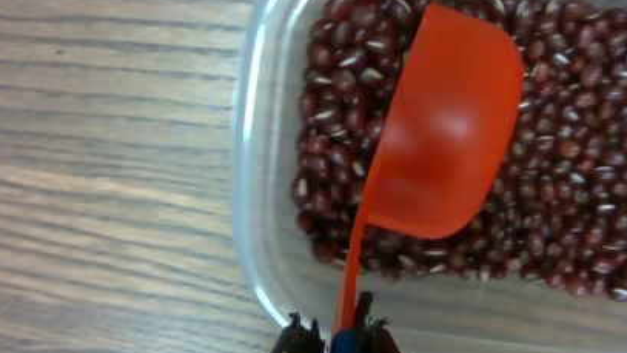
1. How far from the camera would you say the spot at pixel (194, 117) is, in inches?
Around 7.5 in.
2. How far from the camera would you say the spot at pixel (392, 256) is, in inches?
Around 6.5 in.
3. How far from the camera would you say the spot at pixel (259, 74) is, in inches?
Around 7.1 in.
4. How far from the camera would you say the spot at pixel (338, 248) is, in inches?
Around 6.6 in.
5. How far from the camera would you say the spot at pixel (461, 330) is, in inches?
Around 8.0 in.
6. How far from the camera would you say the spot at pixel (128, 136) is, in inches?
Around 7.6 in.
